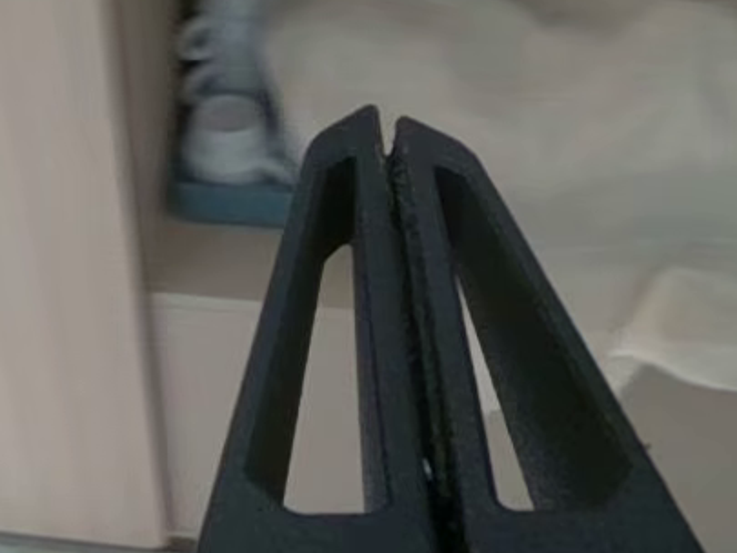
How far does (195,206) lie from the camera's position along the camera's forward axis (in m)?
0.964

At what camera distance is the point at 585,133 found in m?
0.889

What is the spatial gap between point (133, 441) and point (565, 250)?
1.337 feet

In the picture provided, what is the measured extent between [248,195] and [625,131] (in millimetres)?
297

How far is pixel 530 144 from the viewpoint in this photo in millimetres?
894

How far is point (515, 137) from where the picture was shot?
893mm

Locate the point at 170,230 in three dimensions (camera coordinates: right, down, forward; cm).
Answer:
(-16.3, -4.0, 96.0)

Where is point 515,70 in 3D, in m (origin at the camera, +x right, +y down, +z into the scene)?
(0.107, -0.155, 0.884)

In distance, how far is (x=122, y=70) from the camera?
0.761 metres

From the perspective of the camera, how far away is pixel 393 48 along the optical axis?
2.902 ft

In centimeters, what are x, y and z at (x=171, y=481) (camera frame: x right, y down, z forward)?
(-18.5, 18.8, 111.0)

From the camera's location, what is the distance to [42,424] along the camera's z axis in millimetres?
1031

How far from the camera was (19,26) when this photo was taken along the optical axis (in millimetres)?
724

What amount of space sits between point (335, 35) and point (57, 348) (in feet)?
1.105

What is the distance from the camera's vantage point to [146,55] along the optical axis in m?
0.821
